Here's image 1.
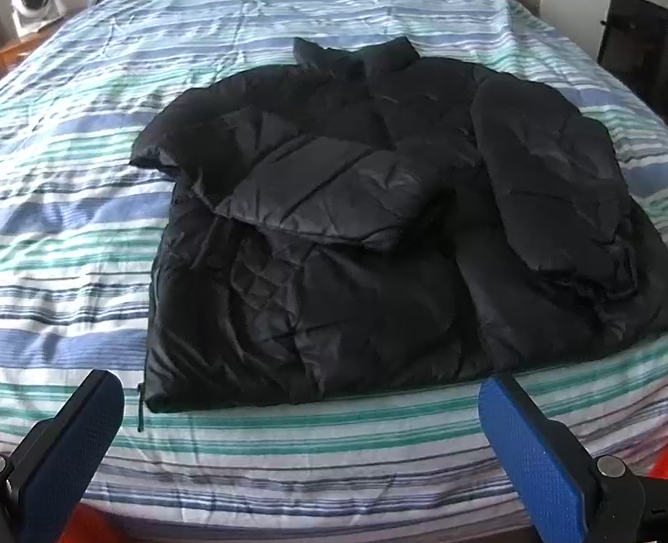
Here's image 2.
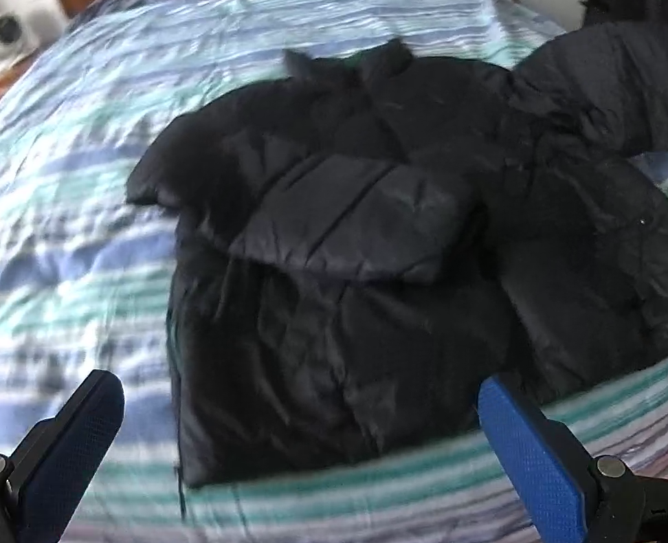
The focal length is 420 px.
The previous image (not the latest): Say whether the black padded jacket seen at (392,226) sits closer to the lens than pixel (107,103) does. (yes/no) yes
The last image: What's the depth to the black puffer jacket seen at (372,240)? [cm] 32.4 cm
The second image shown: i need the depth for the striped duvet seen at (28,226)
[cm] 44.5 cm
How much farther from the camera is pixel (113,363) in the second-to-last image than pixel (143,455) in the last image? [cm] 4.1 cm
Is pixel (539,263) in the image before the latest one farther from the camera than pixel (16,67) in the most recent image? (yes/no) no
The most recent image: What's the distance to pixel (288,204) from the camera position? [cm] 38.1 cm
